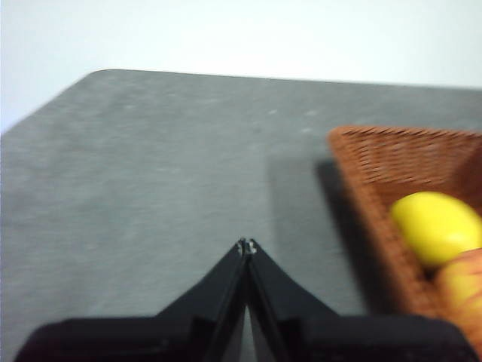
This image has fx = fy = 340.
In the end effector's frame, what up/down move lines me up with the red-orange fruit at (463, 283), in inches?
down by 2.1 in
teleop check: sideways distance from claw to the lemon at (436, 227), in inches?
right by 5.5 in
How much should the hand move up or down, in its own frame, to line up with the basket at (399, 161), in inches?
down by 1.8 in
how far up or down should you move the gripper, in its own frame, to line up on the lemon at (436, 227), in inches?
down by 1.9 in
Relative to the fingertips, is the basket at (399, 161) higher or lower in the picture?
higher
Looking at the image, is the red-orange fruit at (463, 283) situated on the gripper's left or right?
right
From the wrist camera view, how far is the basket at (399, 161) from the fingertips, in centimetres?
31.7 cm
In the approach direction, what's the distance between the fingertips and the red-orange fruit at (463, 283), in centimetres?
4.9 cm
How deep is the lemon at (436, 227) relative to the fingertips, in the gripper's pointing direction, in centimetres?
11.2 cm
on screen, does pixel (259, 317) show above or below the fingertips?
below
